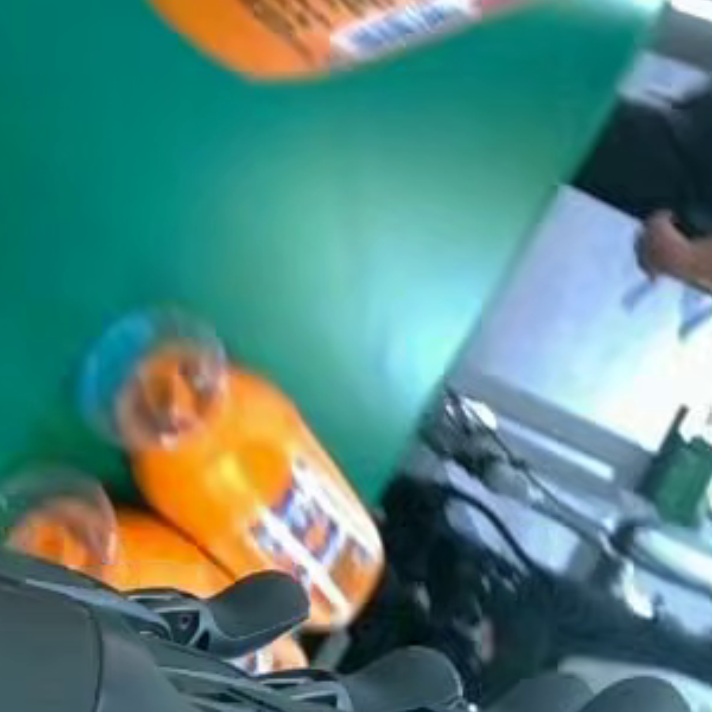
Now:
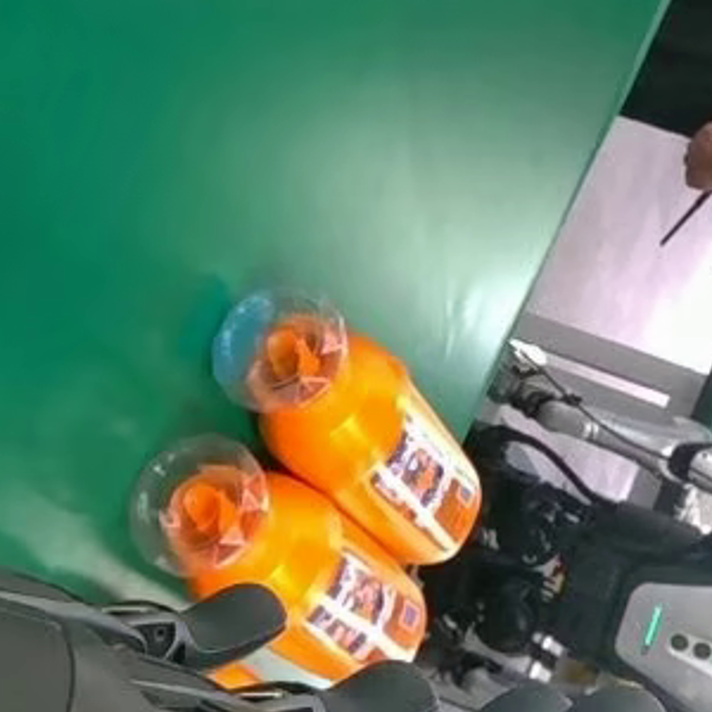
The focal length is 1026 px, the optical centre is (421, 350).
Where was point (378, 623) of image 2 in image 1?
hidden
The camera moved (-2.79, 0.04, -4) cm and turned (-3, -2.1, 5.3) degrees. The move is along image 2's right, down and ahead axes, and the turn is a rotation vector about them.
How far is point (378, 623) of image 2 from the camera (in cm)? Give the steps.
Match in image 1: hidden, so can't triangulate
Depth ~ 53.9 cm
